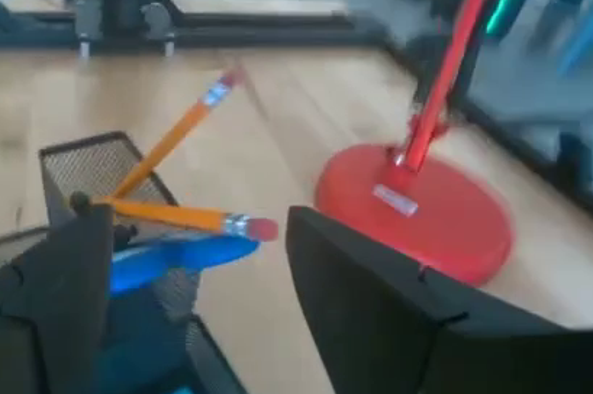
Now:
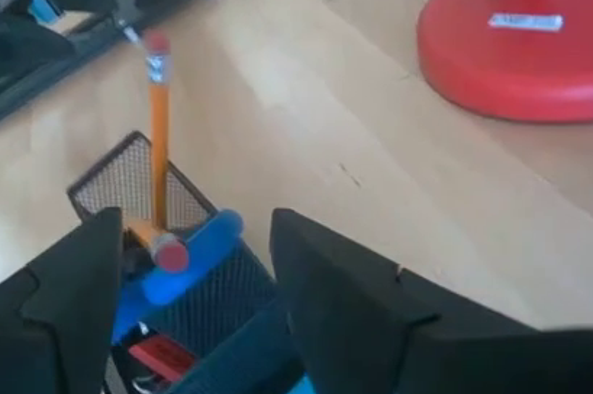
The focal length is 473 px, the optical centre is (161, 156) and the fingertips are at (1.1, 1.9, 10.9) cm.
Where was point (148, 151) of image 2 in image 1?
[126, 153]
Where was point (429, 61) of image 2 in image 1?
[324, 195]
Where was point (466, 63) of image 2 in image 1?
[352, 207]
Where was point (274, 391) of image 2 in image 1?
out of view
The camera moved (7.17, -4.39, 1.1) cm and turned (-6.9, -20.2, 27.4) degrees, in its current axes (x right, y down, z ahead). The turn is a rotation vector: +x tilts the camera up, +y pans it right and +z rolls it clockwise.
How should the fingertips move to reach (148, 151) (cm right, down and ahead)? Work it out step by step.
In image 1: (126, 153)
Lens distortion: small
Corrected for the turn = (126, 153) rotated by (6.9, 20.2, -27.4) degrees = (279, 73)
Shift in x = 279 - 148 = 131 px
Pixels from centre = 279 - 161 = 118 px
Depth = (focal length · move right - pixels from centre · move ahead) / shift = (473 · 7.17 - 118 · 1.1) / 131 = (3391.41 - 129.8) / 131 = 3261.61 / 131 = 24.9 cm
Right of the camera = (x - centre x) · depth / focal length = (148 - 161) · 24.9 / 473 = -0.7 cm
Down from the camera = (y - centre y) · depth / focal length = (151 - 156) · 24.9 / 473 = -0.3 cm
Offset = (right, down, depth) - fingertips = (-0.7, -0.3, 24.9) - (1.1, 1.9, 10.9) = (-1.8, -2.2, 14.0) cm
Would the fingertips close on that exact spot? no
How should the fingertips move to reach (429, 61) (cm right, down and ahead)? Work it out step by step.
In image 1: (324, 195)
Lens distortion: small
Corrected for the turn = (324, 195) rotated by (6.9, 20.2, -27.4) degrees = (527, -1)
Shift in x = 527 - 429 = 98 px
Pixels from centre = 527 - 161 = 366 px
Depth = (focal length · move right - pixels from centre · move ahead) / shift = (473 · 7.17 - 366 · 1.1) / 98 = (3391.41 - 402.6) / 98 = 2988.81 / 98 = 30.5 cm
Right of the camera ≈ 17.5 cm
Down from the camera ≈ -6.2 cm
Offset = (right, down, depth) - fingertips = (17.5, -6.2, 30.5) - (1.1, 1.9, 10.9) = (16.4, -8.1, 19.6) cm
Would the fingertips close on that exact spot? no
